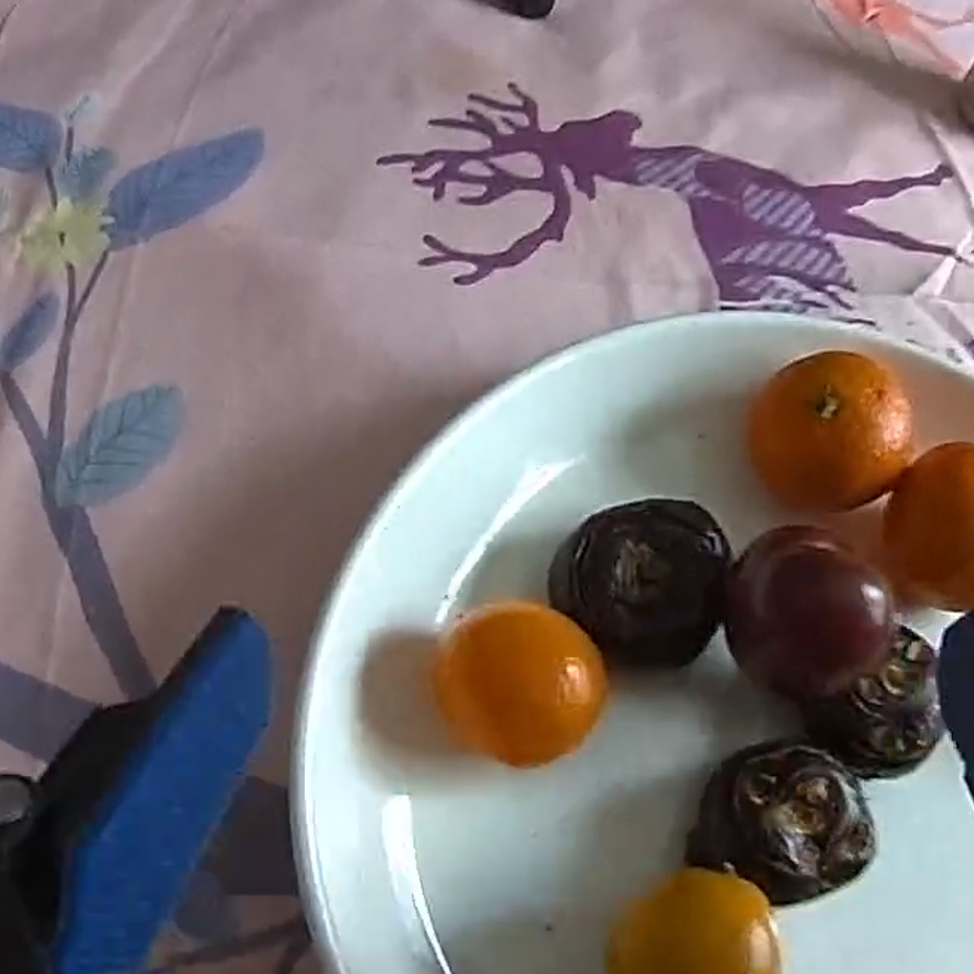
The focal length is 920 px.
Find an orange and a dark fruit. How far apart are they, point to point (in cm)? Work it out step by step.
Orange: at (515, 671), depth ≈ 17.6 cm
Dark fruit: at (640, 577), depth ≈ 20.7 cm
Offset across the image ≈ 2.9 cm
Depth offset = 20.7 - 17.6 = 3.1 cm
Straight-line distance = sqrt(offset across the image^2 + depth offset^2) = sqrt(2.9^2 + 3.1^2) = 4.2 cm
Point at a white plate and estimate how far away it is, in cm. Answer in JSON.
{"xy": [466, 887], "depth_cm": 17.0}
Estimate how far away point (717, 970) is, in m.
0.146
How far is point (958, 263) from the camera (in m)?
0.346
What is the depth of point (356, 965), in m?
0.135
